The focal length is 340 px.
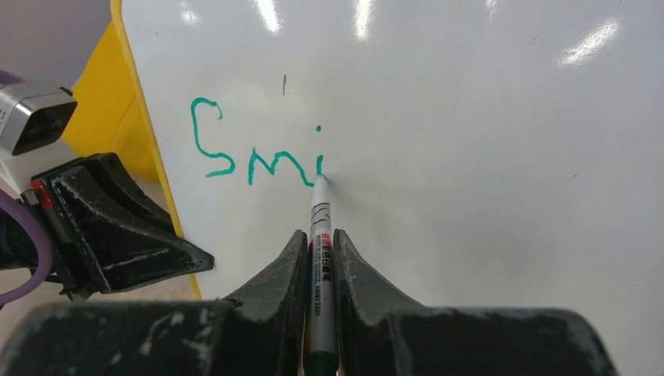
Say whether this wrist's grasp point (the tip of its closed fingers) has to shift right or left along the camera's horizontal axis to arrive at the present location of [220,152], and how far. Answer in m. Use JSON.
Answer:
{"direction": "left", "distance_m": 0.069}

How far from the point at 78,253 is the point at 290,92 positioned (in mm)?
202

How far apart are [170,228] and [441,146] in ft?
0.717

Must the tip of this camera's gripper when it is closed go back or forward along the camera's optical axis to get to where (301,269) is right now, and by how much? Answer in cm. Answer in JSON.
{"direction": "back", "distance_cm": 4.7}

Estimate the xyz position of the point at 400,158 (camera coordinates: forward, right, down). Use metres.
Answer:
(0.186, 0.037, -0.017)

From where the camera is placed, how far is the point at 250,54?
0.600 ft

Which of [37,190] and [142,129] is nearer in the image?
[37,190]

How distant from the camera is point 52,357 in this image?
0.102ft

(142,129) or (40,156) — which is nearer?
(40,156)

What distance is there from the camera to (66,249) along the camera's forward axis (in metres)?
0.243

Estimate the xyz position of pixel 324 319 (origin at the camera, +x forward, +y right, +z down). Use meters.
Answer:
(0.096, -0.002, 0.037)

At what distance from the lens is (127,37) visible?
0.648 feet

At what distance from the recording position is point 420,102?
0.169 metres

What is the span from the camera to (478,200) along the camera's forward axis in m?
0.184

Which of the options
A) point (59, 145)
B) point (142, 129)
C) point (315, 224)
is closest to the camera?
point (315, 224)

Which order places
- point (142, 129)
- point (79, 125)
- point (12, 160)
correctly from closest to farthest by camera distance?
point (12, 160)
point (142, 129)
point (79, 125)

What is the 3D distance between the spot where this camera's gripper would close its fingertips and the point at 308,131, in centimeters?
7.2

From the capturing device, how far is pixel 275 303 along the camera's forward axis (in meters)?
0.072

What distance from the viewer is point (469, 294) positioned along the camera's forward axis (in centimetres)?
21.6

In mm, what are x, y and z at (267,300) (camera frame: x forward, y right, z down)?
(75, -14, 24)

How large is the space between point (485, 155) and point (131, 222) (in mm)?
246

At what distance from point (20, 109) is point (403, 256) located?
25.6 centimetres

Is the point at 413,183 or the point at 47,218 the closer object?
the point at 413,183

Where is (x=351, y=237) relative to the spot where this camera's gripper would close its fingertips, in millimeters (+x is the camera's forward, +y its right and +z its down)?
(73, 17, 11)

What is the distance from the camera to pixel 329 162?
0.201 metres

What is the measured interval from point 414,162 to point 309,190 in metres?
0.068
